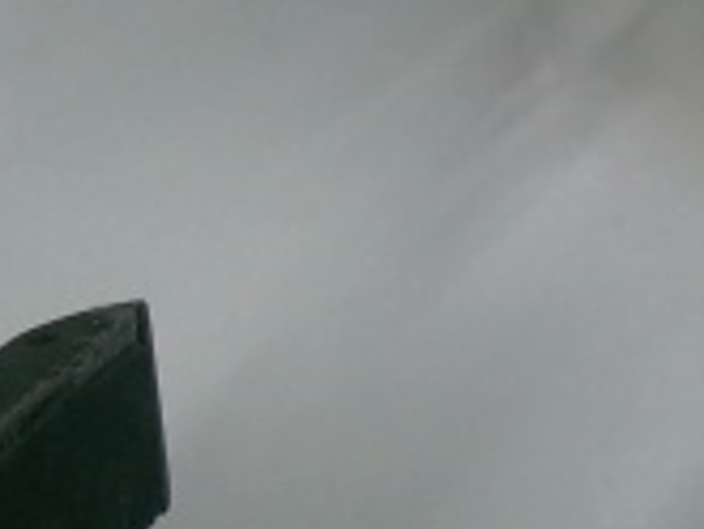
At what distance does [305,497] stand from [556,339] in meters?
0.057

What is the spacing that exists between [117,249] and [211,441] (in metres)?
0.052

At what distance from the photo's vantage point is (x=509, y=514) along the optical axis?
0.158 meters

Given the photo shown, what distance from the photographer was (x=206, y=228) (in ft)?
0.676

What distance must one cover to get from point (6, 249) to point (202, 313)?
4.6 centimetres

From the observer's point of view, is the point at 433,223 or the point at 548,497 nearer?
the point at 548,497

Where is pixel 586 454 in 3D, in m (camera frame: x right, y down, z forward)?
(0.043, 0.035, 0.164)

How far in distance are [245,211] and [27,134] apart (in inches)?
2.28

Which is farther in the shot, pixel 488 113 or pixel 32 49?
pixel 32 49

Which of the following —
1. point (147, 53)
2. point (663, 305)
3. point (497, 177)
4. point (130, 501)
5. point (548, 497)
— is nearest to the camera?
point (130, 501)

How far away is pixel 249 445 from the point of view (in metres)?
0.173

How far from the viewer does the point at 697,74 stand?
222mm

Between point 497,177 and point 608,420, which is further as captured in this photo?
point 497,177

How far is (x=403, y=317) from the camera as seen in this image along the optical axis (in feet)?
0.612

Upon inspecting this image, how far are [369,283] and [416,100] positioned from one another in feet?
0.183

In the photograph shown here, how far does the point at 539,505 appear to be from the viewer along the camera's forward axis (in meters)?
0.159

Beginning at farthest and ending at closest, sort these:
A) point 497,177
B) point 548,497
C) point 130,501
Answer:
1. point 497,177
2. point 548,497
3. point 130,501

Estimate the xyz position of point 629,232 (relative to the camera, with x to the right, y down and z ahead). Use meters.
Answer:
(0.060, -0.007, 0.194)

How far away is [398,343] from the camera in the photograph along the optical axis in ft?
0.600

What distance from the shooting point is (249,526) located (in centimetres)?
16.3

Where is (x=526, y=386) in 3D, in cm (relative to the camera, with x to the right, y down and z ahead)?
(3.4, 2.3, 17.4)

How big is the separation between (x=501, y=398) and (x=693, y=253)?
0.054 metres

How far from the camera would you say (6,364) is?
0.272 ft
